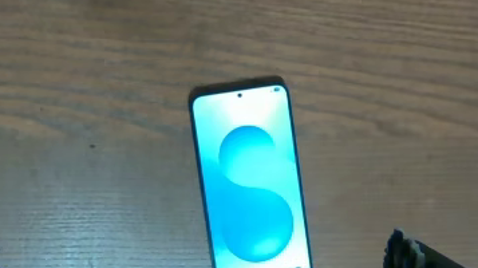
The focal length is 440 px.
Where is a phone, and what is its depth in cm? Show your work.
Pixel: (248, 164)
Opposite edges: (203, 196), (301, 182)
Apparent size = sqrt((301 - 203)^2 + (196 - 182)^2) = 99 px
Physical size ≈ 7.4 cm
Depth = focal length * physical size / apparent size = 440 * 7.4 / 99 = 32.9 cm
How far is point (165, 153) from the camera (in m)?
0.320
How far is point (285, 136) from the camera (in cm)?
32.3
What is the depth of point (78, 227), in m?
0.311
